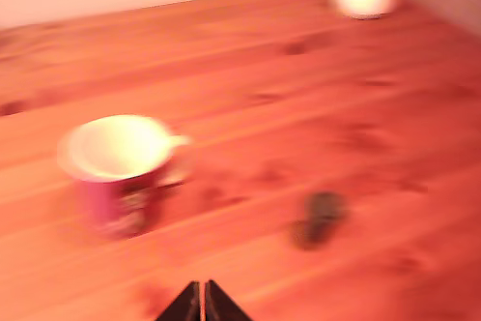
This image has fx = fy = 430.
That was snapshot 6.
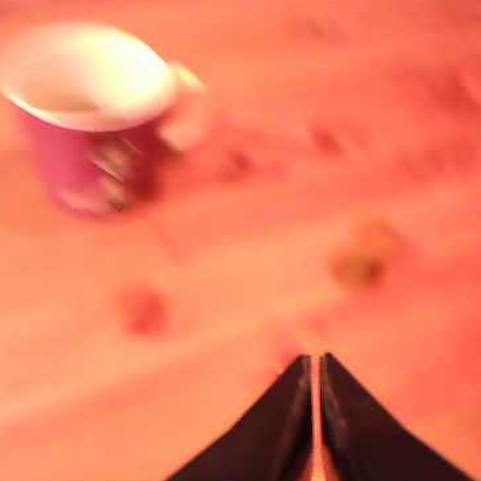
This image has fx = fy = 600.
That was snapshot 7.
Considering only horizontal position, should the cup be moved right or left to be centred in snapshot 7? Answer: right
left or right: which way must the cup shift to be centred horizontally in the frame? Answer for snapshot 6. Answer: right
